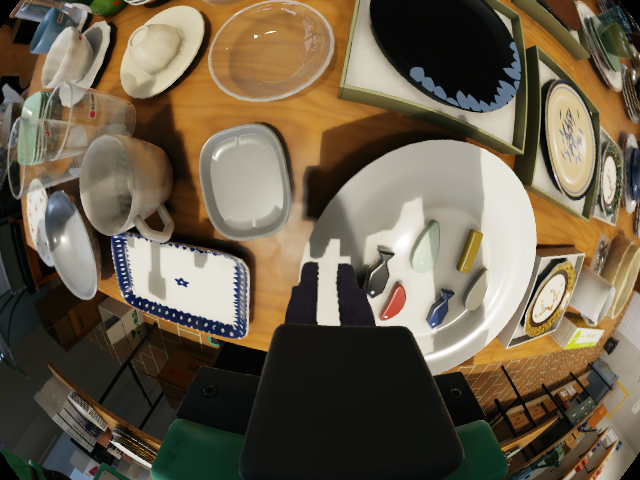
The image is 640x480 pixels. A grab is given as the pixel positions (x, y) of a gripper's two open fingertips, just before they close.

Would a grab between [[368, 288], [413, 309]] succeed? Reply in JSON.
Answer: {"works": false, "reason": "blocked"}

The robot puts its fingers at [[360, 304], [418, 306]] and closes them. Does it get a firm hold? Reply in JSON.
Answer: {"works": true}

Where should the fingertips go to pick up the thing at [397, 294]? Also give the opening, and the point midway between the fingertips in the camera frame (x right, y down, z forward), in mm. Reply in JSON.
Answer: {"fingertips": [[381, 322], [404, 273]], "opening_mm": 64, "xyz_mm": [76, 63, 231]}

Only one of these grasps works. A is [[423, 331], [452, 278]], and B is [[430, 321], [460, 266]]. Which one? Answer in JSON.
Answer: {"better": "A", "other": "finger_hits_object"}

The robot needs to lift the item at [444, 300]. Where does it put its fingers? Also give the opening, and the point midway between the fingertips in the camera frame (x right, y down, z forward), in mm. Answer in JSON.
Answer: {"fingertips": [[422, 306], [452, 307]], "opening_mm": 43, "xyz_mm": [135, 77, 234]}

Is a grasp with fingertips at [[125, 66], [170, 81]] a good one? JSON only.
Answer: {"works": false, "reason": "slips"}

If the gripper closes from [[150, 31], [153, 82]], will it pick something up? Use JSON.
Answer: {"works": true}

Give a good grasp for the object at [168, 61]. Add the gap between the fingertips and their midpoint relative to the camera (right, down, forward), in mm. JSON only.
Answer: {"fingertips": [[162, 72], [171, 21]], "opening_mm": 68, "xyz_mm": [-156, -198, 138]}

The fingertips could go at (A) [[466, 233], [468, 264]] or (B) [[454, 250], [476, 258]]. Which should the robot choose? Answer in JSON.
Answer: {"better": "B", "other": "too_narrow"}

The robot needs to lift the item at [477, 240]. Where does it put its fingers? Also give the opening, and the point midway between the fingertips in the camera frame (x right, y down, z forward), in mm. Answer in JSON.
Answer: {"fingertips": [[454, 246], [479, 252]], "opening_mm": 37, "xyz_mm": [158, 10, 212]}

